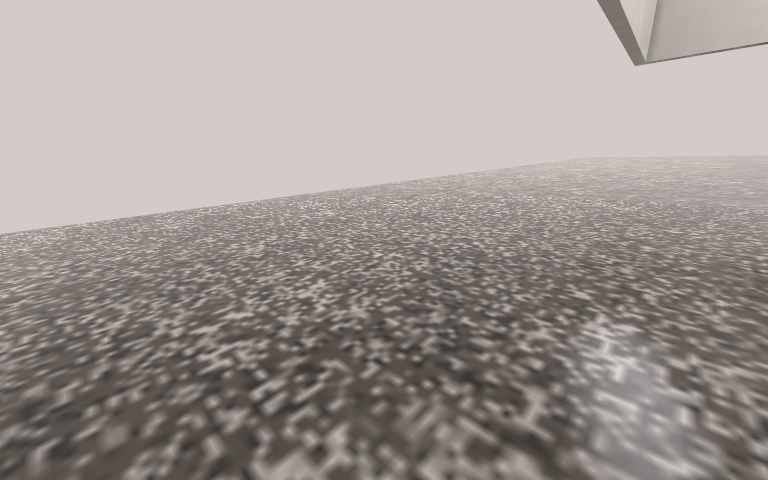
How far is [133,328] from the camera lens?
0.18 m

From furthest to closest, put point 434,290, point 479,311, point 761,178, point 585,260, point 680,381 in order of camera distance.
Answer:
point 761,178 > point 585,260 > point 434,290 > point 479,311 > point 680,381

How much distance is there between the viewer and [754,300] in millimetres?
195

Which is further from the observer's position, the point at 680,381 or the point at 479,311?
the point at 479,311

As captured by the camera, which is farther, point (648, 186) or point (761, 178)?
point (761, 178)

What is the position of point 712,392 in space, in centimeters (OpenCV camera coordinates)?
(13.4, 6.2, 12.4)

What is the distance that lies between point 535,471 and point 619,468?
0.03 metres

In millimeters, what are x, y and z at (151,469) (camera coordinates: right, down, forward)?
(-76, 75, 100)

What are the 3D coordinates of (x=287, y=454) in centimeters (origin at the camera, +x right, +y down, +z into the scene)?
(-3.3, 7.3, 10.3)

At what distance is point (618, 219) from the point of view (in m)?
0.42

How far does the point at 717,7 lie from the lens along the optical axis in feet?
6.53

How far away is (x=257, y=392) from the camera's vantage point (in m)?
0.13

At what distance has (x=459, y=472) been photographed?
0.315 ft

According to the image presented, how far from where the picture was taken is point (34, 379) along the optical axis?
0.14 metres

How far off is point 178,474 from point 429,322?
128mm

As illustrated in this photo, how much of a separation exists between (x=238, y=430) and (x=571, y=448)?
0.387 ft

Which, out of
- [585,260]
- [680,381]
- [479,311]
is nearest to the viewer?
[680,381]

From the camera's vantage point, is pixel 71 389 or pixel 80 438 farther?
pixel 71 389

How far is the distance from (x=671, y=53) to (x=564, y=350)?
3151 millimetres

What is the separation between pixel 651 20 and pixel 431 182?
2.44 meters

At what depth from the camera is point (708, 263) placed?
0.26 meters

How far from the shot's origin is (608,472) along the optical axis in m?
0.10

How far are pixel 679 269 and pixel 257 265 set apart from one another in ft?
1.19
